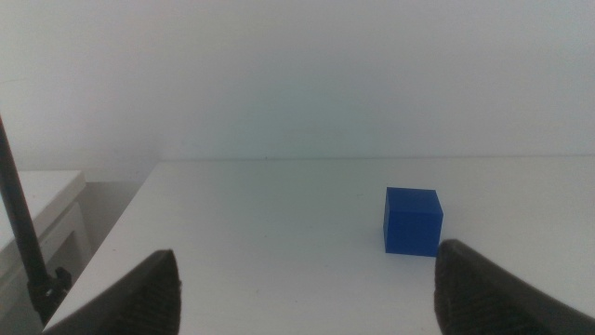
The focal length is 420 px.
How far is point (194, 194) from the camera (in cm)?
56.1
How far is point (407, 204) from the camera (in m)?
0.419
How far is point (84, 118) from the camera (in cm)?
62.2
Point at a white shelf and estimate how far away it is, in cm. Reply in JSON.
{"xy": [37, 199], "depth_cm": 54.1}
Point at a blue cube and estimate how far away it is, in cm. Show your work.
Position in the image: (411, 221)
Edge pixels: (410, 254), (415, 189)
Size in the image = √((415 - 410)² + (254 - 189)²) = 65 px
Real size ≈ 6.7 cm
Depth = focal length × real size / size in the image = 420 × 6.7 / 65 = 43.3 cm
